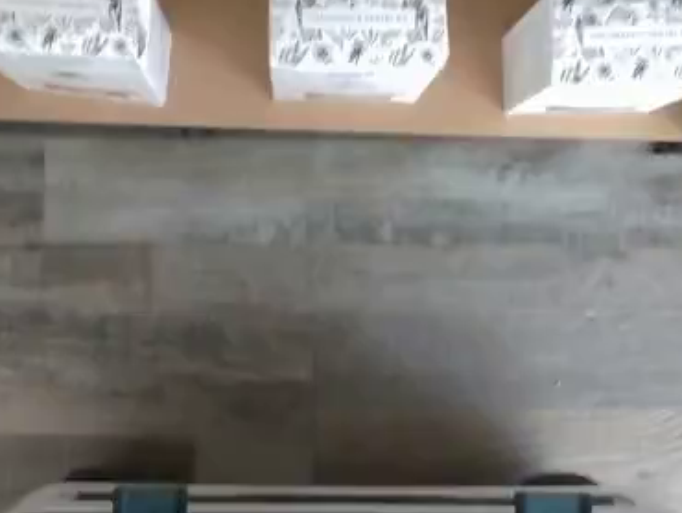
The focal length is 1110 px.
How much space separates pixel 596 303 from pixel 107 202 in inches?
17.62

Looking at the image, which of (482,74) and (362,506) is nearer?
(362,506)

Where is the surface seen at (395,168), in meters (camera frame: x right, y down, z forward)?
(0.049, -0.079, 1.003)

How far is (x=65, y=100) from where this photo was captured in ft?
3.020

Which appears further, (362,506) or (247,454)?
(247,454)

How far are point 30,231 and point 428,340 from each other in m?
0.373

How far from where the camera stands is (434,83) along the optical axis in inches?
36.52

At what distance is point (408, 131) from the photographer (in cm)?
93.1

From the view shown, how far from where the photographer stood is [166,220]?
0.997 m

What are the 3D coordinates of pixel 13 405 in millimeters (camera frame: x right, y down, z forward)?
(-294, 133, 992)

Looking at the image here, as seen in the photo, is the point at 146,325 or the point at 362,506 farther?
the point at 146,325

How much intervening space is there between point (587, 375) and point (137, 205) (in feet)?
1.411

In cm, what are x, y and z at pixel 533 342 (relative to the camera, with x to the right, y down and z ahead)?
(17.1, 7.6, 100.5)

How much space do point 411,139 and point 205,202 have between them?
19.5cm

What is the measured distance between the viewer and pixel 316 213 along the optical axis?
39.41 inches

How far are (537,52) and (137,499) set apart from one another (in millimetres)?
416

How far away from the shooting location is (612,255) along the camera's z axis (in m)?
1.008

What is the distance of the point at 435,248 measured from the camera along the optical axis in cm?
100.4

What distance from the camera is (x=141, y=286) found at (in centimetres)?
99.6

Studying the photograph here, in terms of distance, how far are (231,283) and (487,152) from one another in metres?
0.259

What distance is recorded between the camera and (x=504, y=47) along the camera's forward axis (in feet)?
3.038
